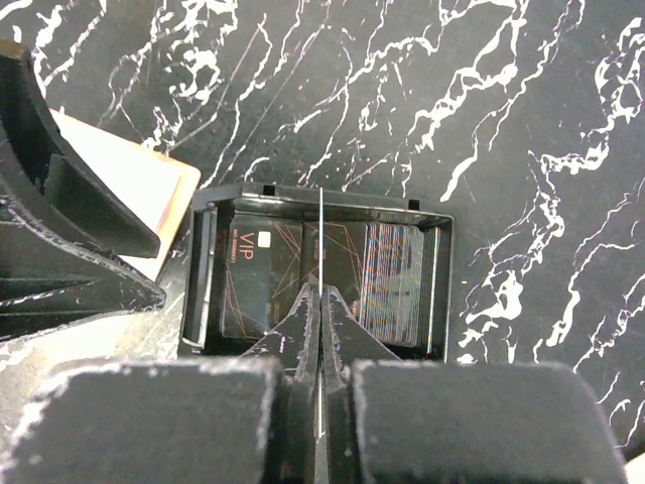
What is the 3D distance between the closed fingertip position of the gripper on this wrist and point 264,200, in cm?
10.8

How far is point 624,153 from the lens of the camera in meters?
0.345

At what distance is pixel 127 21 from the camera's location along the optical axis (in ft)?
1.014

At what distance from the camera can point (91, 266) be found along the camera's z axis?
6.73 inches

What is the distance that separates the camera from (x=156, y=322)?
0.301 meters

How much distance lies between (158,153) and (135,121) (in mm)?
32

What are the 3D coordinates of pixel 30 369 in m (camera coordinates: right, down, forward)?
(-0.221, 0.092, 0.291)

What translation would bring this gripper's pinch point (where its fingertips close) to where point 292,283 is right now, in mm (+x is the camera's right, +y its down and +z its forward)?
(-23, 9, 147)

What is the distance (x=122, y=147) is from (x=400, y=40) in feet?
0.795

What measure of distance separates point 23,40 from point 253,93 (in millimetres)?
179

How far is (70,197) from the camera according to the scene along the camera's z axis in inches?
7.88

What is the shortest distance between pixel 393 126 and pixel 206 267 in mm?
187

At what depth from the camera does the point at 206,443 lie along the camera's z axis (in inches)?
1.21

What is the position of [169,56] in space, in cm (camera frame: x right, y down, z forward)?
(-12.5, -15.0, 31.1)

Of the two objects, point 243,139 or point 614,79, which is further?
point 614,79

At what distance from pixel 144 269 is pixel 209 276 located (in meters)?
0.068

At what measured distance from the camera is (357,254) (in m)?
0.287

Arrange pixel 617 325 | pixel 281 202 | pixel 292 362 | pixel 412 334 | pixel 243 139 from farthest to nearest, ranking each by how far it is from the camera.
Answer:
pixel 617 325 > pixel 243 139 > pixel 412 334 > pixel 281 202 > pixel 292 362

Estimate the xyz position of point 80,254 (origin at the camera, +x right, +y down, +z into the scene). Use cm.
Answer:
(-10.3, 0.3, 16.3)

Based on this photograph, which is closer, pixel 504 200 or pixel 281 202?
pixel 281 202

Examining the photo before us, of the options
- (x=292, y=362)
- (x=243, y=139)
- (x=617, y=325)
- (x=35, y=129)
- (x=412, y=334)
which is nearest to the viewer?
(x=292, y=362)

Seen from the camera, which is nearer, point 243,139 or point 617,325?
point 243,139

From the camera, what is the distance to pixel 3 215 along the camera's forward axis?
0.440ft

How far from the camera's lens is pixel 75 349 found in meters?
0.295

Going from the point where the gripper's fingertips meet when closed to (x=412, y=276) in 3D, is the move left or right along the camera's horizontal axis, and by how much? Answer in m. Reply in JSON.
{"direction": "right", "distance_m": 0.065}

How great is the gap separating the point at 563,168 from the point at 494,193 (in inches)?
2.69

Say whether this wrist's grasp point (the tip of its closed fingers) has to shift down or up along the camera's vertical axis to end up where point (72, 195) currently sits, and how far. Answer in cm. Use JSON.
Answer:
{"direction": "up", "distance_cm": 4.6}
